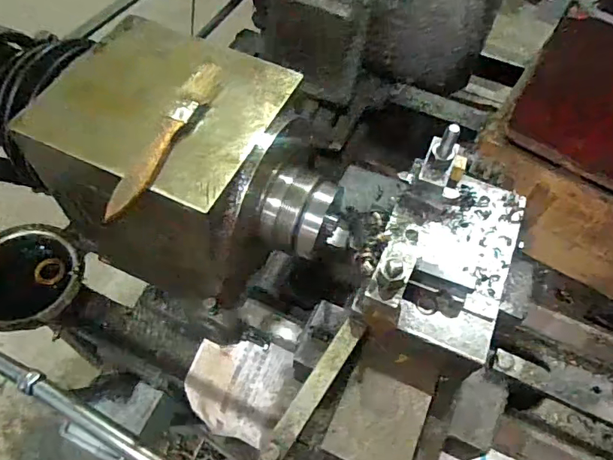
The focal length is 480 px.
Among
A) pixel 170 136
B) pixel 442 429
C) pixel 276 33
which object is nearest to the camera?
pixel 170 136

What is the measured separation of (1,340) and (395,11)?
4.204 ft

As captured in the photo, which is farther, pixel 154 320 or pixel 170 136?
pixel 154 320

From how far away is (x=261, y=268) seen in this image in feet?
1.697

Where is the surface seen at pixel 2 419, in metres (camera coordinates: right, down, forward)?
(-0.765, 0.476, 1.217)

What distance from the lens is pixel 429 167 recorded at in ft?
1.426

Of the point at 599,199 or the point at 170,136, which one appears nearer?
the point at 170,136

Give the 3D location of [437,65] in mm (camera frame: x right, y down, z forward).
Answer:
(159, -199, 587)

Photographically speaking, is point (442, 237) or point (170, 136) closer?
point (170, 136)

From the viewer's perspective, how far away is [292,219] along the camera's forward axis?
1.266ft

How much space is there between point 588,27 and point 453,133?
0.157 m

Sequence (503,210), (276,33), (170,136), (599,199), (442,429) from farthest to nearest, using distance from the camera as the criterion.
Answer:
(276,33)
(599,199)
(503,210)
(442,429)
(170,136)

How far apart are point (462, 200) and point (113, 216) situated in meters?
0.310

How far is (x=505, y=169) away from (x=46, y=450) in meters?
1.187

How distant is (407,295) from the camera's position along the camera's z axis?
406 mm

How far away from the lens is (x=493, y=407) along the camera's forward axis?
16.44 inches

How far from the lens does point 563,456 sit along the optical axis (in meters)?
0.416

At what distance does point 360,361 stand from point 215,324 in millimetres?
143

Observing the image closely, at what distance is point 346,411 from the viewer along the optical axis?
0.394 m

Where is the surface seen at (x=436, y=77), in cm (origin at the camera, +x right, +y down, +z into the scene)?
(16.2, -18.9, 60.1)

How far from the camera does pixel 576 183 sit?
52.2 centimetres

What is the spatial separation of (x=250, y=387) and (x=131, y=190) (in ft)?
1.000

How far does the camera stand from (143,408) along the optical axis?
0.594 meters
